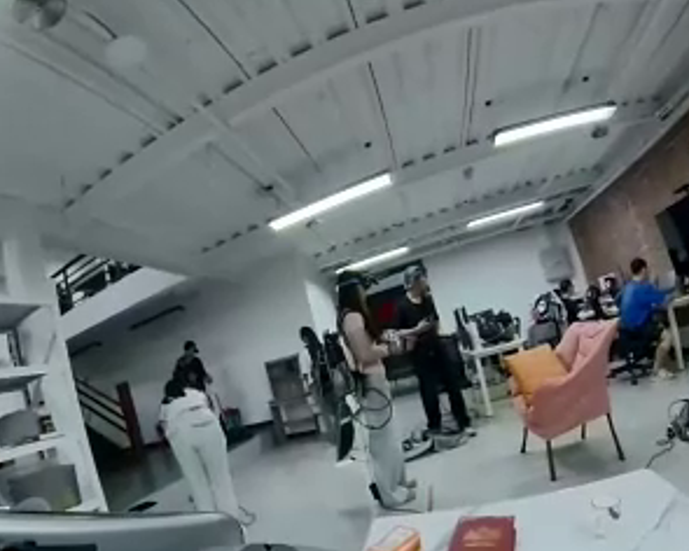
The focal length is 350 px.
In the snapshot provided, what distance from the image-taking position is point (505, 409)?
374.3 cm

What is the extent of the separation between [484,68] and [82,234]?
3.564m

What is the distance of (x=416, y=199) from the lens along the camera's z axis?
507.5 cm

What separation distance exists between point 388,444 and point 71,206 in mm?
3065

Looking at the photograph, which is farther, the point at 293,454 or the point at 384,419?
the point at 293,454

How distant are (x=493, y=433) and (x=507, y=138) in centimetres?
260.2

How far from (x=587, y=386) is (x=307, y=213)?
2587 millimetres

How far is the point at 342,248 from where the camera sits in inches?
237.56

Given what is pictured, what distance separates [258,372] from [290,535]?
11.379ft

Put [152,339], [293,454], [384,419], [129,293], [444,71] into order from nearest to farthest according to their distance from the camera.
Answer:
[384,419], [444,71], [293,454], [129,293], [152,339]

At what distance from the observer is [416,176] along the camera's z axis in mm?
3941

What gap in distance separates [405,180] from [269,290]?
2.558 m

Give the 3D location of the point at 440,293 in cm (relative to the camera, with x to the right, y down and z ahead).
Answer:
(162.8, 26.6, 613.8)

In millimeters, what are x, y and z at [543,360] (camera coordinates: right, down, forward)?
(1412, 532, 2371)

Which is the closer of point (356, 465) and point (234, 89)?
point (234, 89)

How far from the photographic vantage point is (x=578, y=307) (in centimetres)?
478.8

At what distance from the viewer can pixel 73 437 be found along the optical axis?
145.1 centimetres

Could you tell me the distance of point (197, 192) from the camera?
3.166m

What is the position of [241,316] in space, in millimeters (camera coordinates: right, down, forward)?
(-1576, 601, 5302)

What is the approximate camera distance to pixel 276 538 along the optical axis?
5.916 feet

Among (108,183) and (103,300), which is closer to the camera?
(108,183)

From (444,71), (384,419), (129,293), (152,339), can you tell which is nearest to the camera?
(384,419)

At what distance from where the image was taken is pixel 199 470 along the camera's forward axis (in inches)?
74.69
